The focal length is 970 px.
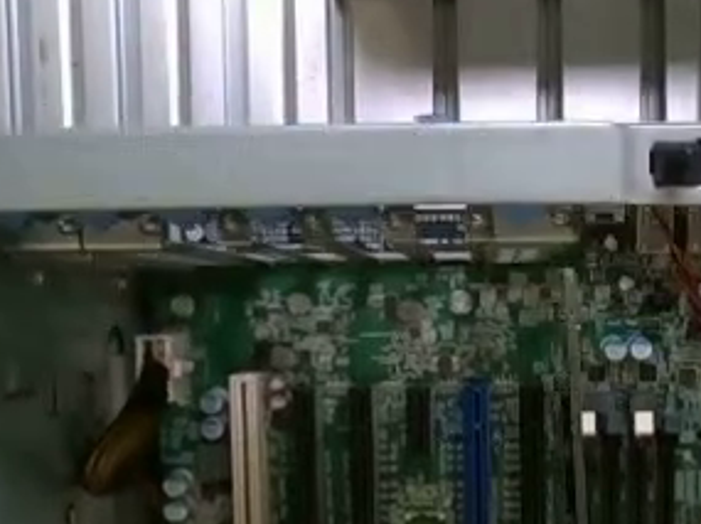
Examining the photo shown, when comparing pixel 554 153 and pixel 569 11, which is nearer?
pixel 554 153

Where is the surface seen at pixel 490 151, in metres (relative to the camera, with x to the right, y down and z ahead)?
(0.029, -0.023, 0.203)

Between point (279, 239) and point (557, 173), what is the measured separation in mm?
90

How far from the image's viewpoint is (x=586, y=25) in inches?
14.66

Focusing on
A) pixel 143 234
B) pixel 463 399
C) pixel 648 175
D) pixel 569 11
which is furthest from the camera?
pixel 569 11

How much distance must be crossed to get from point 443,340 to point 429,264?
1.11 inches

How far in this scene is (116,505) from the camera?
0.342 m

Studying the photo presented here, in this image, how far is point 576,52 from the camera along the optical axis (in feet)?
1.221

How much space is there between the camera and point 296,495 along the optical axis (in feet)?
1.169

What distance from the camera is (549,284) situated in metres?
0.350

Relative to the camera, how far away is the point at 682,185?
0.650ft

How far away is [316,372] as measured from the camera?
360 mm

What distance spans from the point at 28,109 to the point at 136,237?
0.163 metres

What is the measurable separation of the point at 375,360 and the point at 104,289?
0.095 metres

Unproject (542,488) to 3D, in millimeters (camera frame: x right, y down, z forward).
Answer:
(69, 81, 339)

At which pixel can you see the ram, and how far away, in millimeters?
[611, 520], 339 millimeters

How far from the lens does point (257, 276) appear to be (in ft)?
1.195

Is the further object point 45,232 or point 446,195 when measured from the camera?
point 45,232
